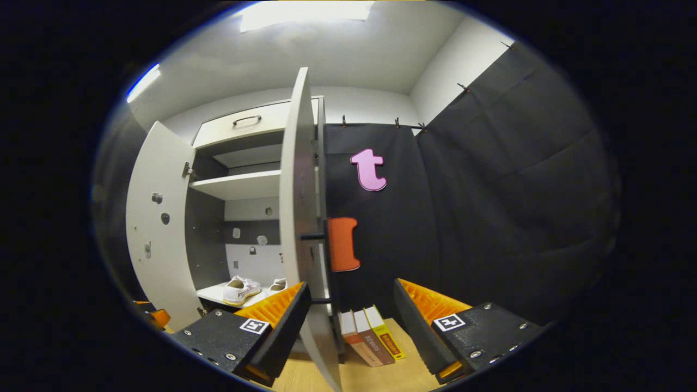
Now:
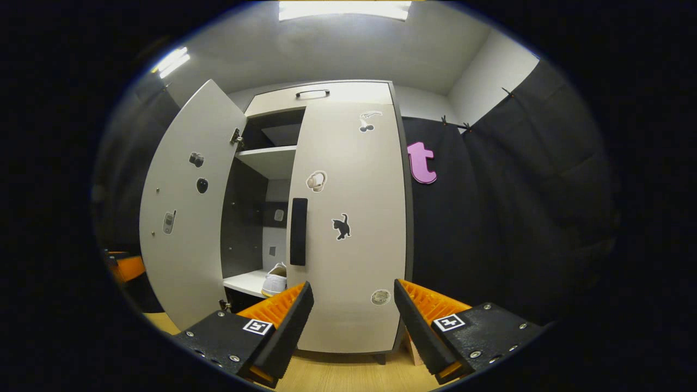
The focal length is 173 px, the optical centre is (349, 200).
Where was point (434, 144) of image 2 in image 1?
[384, 149]
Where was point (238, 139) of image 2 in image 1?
[189, 171]
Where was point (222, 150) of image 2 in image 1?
[176, 186]
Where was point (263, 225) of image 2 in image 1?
[225, 242]
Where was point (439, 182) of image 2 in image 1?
[389, 188]
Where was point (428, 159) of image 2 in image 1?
[377, 165]
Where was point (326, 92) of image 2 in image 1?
[258, 118]
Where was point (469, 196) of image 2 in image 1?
[422, 200]
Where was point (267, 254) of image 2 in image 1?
[232, 267]
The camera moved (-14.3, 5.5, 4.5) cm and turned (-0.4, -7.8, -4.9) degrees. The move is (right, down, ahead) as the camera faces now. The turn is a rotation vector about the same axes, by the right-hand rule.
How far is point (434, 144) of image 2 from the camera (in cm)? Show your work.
Same point in image 1: (384, 149)
Lens distortion: too large to triangulate
Estimated depth ~ 93.2 cm
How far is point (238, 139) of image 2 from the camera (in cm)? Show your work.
Same point in image 1: (189, 171)
Lens distortion: too large to triangulate
Estimated depth ~ 43.5 cm
